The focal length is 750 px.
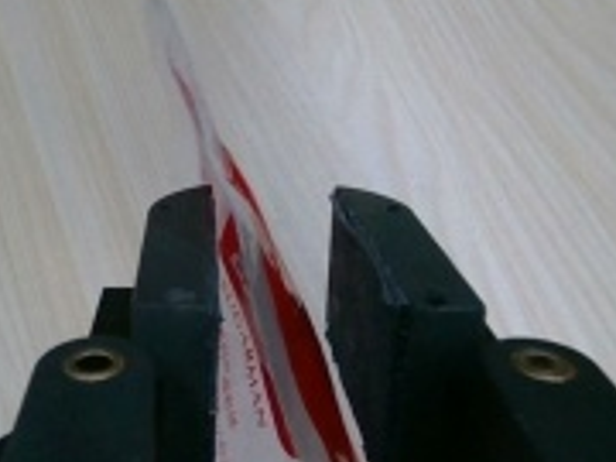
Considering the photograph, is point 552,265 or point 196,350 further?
point 552,265

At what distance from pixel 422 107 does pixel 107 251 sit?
0.497 ft

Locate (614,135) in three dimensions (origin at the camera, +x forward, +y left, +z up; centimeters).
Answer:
(35.0, -13.5, 4.3)

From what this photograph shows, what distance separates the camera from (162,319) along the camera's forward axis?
0.07 metres

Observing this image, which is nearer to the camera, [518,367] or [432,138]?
[518,367]

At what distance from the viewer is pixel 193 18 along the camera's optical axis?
33.3 centimetres

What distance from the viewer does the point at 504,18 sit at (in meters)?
0.36

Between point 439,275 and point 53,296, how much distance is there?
22.3 cm

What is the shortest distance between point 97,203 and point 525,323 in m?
0.18

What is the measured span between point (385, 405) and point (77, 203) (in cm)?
23.4

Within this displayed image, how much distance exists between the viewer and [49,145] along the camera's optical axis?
0.973ft

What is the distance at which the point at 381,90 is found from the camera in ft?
1.10

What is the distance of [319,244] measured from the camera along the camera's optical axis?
0.997 ft

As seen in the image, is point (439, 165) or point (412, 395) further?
point (439, 165)

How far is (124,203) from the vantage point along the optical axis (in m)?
0.29

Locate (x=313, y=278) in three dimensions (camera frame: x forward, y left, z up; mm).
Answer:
(299, -1, -19)

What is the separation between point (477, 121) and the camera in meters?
0.34
